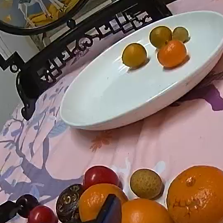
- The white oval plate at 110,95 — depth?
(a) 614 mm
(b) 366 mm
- b
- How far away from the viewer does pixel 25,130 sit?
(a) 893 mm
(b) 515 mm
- b
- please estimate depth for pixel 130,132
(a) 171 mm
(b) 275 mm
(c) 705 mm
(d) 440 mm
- b
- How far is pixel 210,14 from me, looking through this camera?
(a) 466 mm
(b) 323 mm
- b
